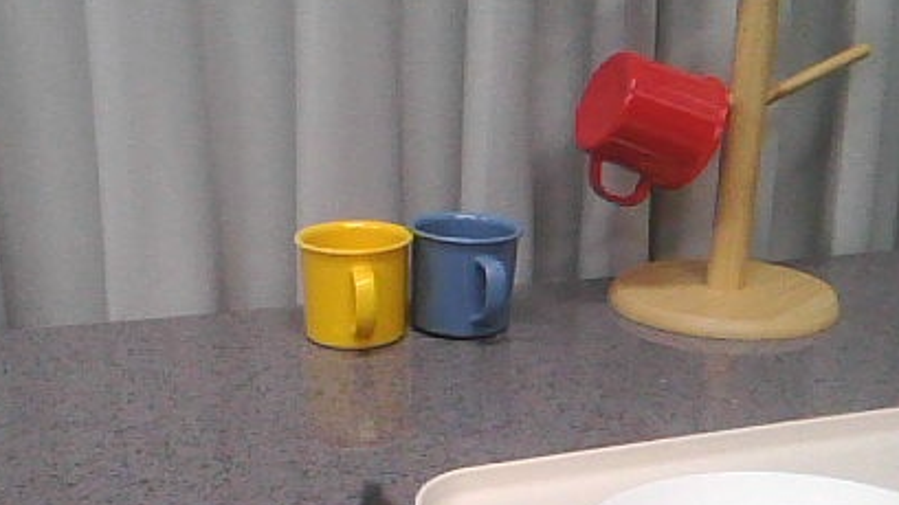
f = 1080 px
Measure the width of the yellow mug at (352, 257) from the image. Somewhere near 2.6 inches.
Edge to edge, how wide is the blue mug at (467, 251)? That'd be about 2.6 inches.
What distance separates the yellow mug at (352, 257) from the camera? Roughly 26.2 inches.
Estimate the distance from the camera to the blue mug at (467, 251). The blue mug at (467, 251) sits about 27.0 inches away.
